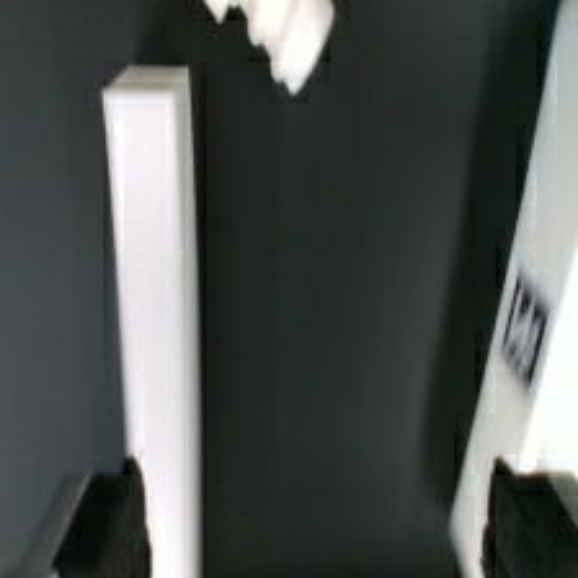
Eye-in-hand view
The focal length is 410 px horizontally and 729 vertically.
Q1. Give the depth of point (127, 99) relative to the camera. Measure in cm. A rough figure will do.
A1. Maybe 12 cm.

Q2. What depth would a depth sensor at the camera report for point (512, 117), in cm? A rough figure will do.
A2. Its depth is about 16 cm.

Q3. Quick sanity check: point (375, 117) more than 10 cm out from the camera?
A3. yes

Q4. Estimate the distance that separates point (512, 117) and point (218, 328). Measure in cm. A rough figure will do.
A4. Roughly 13 cm.

